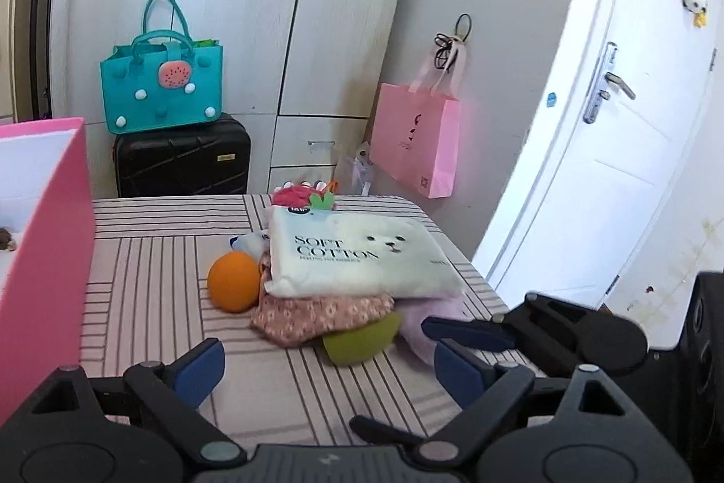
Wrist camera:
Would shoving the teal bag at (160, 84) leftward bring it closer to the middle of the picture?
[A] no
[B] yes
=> A
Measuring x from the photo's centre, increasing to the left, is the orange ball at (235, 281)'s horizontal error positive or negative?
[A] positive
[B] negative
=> A
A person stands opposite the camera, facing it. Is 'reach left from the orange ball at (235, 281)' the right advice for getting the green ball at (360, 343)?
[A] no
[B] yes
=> B
